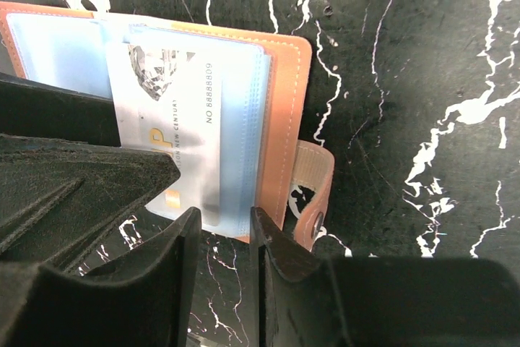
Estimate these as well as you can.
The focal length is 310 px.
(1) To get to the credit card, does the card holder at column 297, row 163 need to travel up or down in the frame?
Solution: Up.
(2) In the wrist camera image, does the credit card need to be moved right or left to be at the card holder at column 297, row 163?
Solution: Right.
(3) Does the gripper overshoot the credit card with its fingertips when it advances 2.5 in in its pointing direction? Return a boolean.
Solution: True
